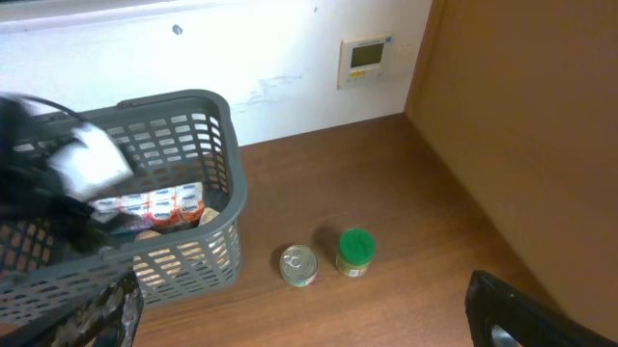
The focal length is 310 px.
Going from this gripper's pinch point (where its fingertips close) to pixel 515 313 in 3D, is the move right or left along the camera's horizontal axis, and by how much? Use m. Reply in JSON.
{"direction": "right", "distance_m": 0.048}

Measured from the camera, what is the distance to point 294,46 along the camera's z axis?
0.685 metres

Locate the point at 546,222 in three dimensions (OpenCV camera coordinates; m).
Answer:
(0.444, 0.092, 0.574)

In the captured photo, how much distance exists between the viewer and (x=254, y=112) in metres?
0.785

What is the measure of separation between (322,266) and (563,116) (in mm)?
494

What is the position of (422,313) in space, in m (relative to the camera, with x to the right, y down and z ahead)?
(0.216, 0.263, 0.578)

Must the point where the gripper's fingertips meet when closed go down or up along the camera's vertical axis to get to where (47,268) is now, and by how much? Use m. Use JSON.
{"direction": "down", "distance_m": 0.080}

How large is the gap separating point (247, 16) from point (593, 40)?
55.9 cm

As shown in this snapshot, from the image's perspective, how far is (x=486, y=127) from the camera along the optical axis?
661mm

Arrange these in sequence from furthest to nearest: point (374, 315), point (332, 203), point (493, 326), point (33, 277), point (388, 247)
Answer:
1. point (332, 203)
2. point (388, 247)
3. point (374, 315)
4. point (33, 277)
5. point (493, 326)

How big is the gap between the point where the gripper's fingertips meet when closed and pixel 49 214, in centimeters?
39.0

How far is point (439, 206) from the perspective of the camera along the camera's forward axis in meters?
0.733

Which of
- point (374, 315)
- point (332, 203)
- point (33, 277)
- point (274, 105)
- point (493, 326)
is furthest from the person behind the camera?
point (274, 105)

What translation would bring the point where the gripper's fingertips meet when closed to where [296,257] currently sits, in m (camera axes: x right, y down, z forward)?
(-0.018, 0.133, 0.519)

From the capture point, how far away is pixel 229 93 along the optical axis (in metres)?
0.724

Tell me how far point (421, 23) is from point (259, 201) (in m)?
0.569

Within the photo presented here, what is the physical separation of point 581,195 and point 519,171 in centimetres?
11.7

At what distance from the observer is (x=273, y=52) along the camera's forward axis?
26.81 inches

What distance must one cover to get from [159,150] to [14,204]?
0.997 feet

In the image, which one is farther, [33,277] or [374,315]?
[374,315]

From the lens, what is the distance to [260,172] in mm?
795

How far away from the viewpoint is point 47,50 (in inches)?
21.88

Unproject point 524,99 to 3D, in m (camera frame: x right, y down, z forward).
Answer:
(0.394, -0.131, 0.559)

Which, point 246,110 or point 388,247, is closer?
point 388,247

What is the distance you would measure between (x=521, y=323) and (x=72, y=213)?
44.1 cm

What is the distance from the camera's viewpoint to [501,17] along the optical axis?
0.564 m

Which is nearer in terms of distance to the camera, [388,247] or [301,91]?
[388,247]
